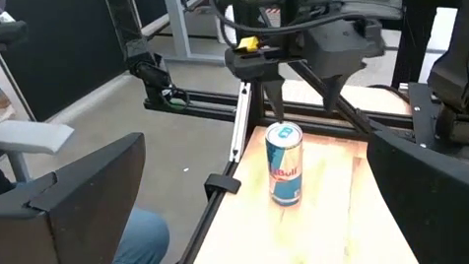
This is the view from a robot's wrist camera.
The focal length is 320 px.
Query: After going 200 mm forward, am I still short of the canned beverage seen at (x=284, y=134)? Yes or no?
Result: Yes
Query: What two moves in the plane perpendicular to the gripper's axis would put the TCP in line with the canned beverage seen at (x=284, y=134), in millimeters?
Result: Right 67 mm / down 167 mm
